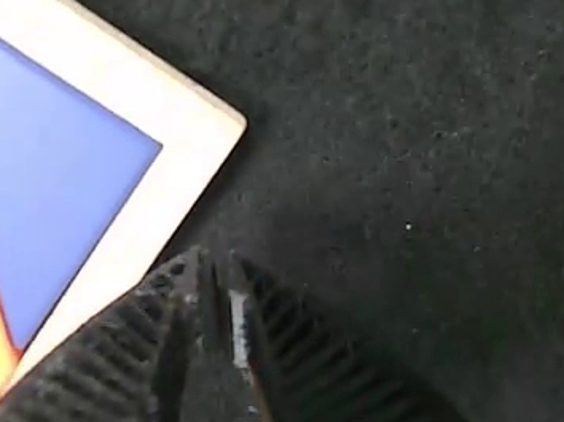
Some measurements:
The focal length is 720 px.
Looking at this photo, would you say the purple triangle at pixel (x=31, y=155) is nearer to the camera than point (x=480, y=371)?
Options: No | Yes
Yes
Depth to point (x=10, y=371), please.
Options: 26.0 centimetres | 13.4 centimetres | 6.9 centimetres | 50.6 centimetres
13.4 centimetres
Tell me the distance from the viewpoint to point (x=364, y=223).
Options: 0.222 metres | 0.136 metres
0.136 metres
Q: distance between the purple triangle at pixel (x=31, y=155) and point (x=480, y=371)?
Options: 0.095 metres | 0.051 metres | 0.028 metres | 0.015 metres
0.095 metres
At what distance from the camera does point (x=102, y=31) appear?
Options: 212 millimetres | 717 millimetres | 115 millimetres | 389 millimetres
115 millimetres
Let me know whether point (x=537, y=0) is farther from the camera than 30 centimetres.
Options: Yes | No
No
